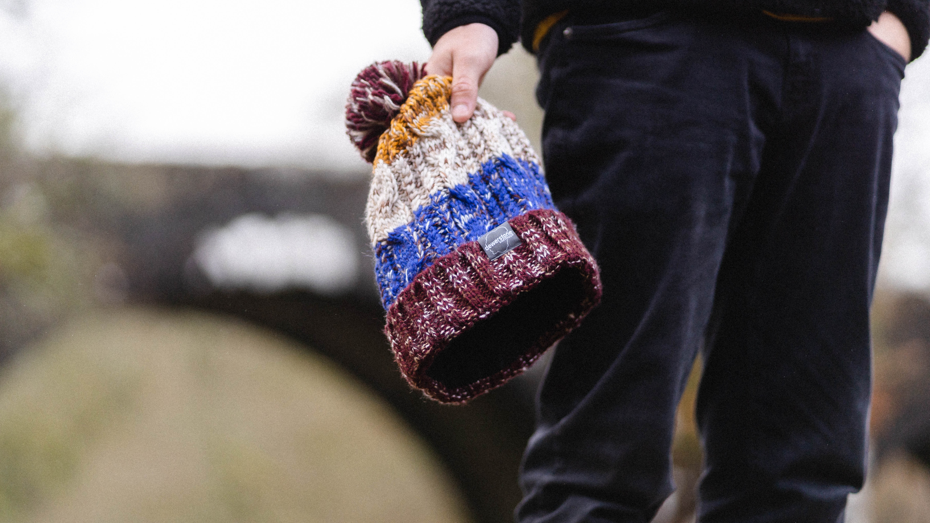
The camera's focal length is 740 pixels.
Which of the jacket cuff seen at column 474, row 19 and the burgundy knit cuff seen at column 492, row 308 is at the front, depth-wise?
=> burgundy knit cuff
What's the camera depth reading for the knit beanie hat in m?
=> 0.630
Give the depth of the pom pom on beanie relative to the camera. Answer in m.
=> 0.685
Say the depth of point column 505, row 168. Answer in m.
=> 0.660
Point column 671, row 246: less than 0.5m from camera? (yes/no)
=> No.
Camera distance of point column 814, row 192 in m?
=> 0.708
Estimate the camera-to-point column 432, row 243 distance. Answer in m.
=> 0.630
